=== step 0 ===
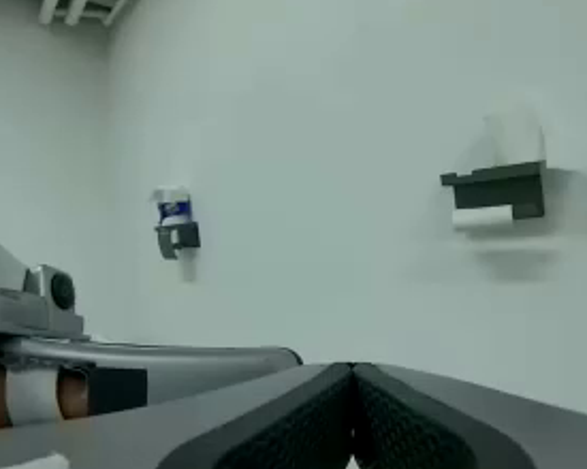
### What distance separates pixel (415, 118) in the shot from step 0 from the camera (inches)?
24.3 inches

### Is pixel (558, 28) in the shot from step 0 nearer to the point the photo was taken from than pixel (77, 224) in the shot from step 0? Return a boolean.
True

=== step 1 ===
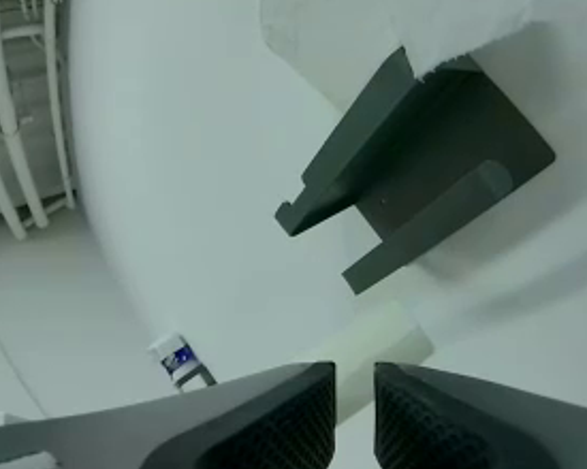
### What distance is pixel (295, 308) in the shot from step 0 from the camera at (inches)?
36.8 inches

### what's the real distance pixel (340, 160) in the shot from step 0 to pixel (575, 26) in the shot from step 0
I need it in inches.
22.8 inches

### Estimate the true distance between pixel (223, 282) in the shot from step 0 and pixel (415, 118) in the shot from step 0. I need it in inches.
33.7 inches

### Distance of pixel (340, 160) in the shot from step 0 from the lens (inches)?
30.0 inches

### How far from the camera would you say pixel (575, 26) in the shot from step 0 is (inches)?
14.3 inches

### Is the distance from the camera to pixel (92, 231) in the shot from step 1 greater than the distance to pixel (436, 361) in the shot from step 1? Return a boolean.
True

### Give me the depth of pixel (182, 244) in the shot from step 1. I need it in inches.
28.8 inches

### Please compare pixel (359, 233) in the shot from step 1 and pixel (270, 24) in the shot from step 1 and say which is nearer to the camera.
Pixel (270, 24) in the shot from step 1

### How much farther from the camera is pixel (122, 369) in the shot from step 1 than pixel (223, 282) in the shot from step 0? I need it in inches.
25.9 inches

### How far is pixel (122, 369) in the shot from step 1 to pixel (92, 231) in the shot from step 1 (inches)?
35.7 inches

